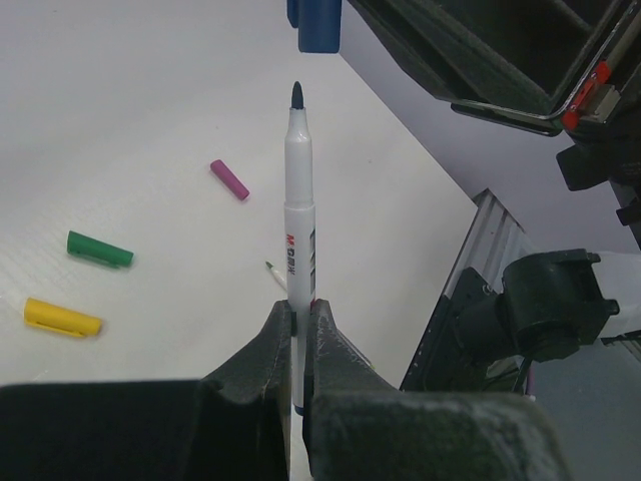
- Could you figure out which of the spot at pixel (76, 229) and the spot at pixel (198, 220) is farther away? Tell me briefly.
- It would be the spot at pixel (198, 220).
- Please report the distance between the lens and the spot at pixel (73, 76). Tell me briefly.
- 317 mm, roughly.
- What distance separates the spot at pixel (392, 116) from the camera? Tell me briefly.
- Its depth is about 589 mm.
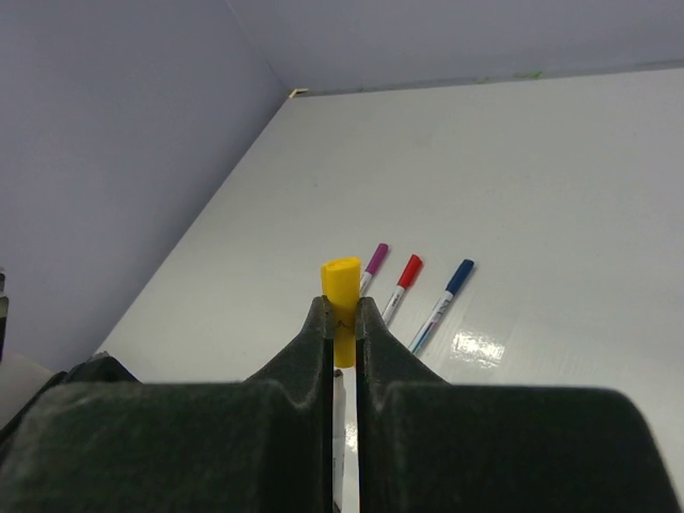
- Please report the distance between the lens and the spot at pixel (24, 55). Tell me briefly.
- 558 mm, roughly.
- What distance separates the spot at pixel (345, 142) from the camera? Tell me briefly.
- Its depth is about 675 mm.
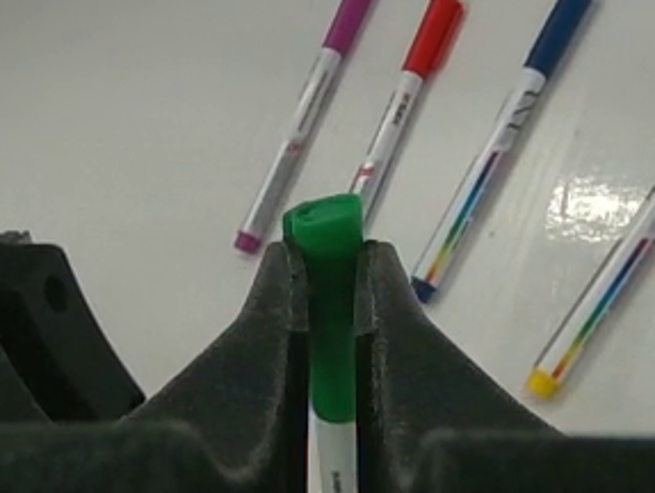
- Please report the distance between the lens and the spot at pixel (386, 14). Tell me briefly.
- 405 mm, roughly.
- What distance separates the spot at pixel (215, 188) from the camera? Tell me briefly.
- Its depth is about 426 mm.
